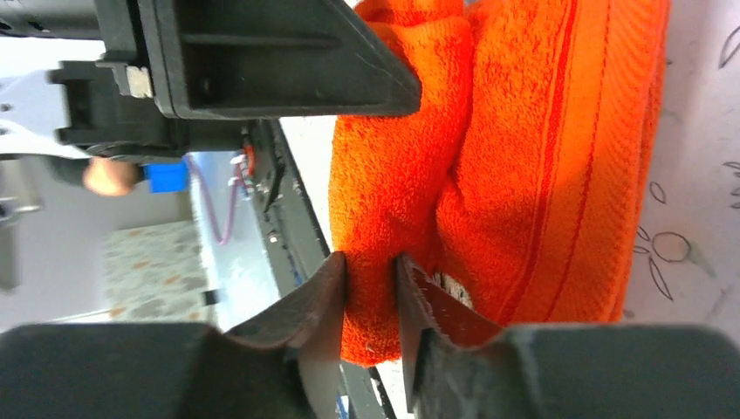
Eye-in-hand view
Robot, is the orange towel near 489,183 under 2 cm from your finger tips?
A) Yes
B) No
B
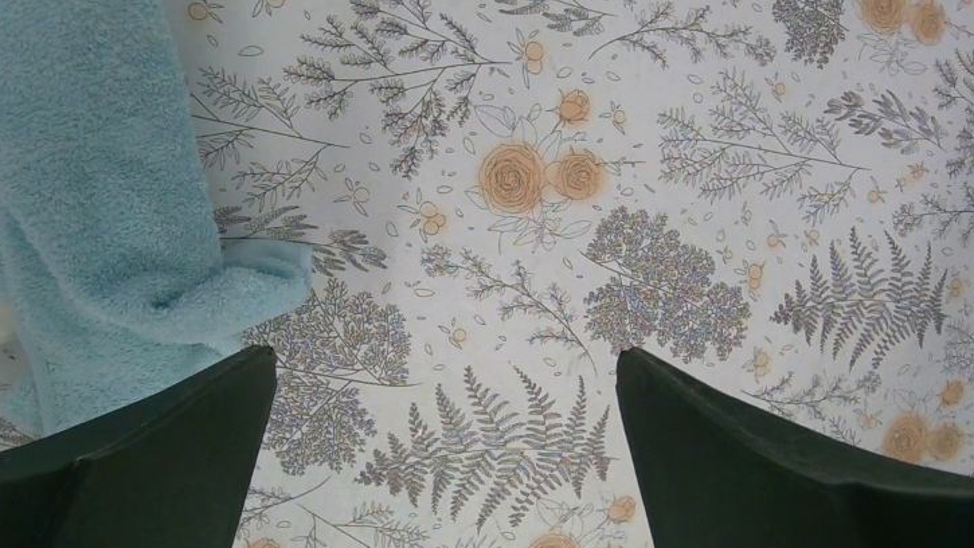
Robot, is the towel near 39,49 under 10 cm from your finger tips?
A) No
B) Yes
A
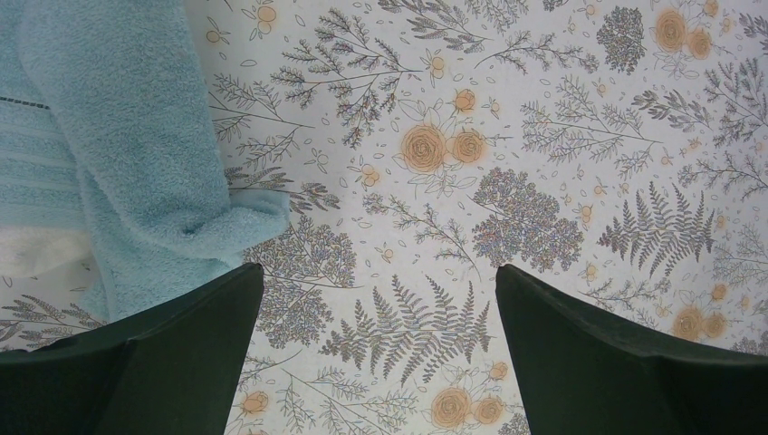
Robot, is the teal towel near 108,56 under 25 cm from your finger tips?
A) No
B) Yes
B
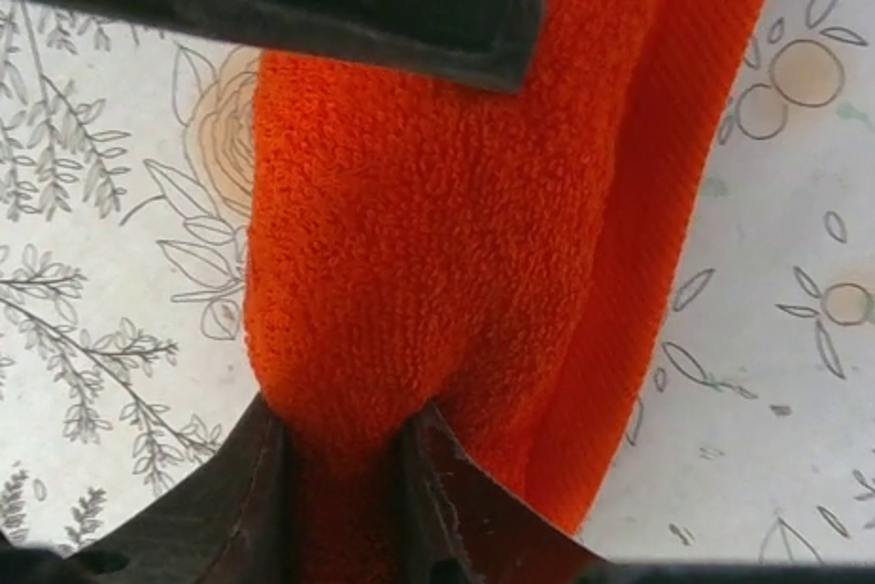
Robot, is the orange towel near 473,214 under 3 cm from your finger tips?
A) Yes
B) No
B
